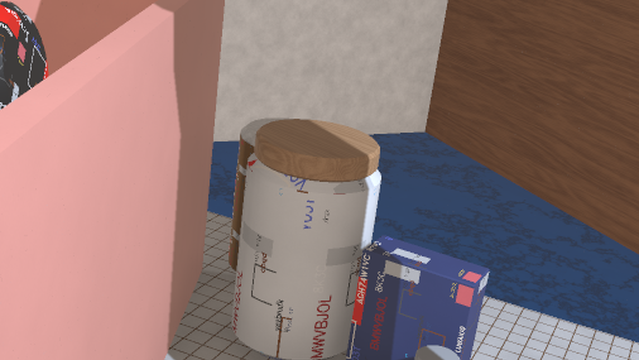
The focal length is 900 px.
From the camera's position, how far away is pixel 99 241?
36.4 centimetres

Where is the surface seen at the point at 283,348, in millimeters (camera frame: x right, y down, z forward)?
(-22, 105, 563)

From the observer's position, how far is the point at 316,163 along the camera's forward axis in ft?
1.72

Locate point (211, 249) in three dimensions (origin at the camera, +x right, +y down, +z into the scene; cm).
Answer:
(-8.4, 5.4, 71.3)

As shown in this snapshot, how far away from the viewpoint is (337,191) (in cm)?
52.9

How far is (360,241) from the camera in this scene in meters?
0.55

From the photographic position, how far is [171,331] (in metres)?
0.57

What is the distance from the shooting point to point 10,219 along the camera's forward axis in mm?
262

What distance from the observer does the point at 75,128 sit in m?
0.31

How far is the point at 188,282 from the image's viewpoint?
24.39 inches

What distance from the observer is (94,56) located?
1.157ft
